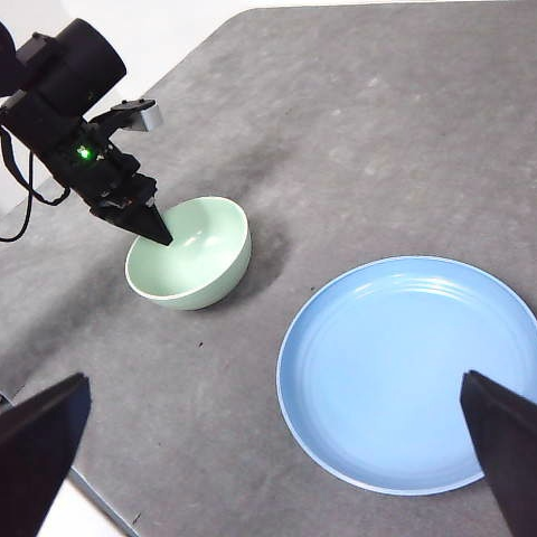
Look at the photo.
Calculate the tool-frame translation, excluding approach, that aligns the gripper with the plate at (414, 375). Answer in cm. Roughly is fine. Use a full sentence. The gripper should go 11 centimetres to the right and 15 centimetres down.
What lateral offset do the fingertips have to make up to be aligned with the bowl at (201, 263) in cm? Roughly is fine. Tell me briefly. 8 centimetres to the left.
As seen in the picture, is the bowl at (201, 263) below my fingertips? No.
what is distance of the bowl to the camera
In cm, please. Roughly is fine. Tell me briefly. Approximately 56 centimetres.
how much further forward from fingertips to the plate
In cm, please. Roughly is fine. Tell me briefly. Approx. 23 centimetres.
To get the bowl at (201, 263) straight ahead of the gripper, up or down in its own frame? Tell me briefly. Move down.
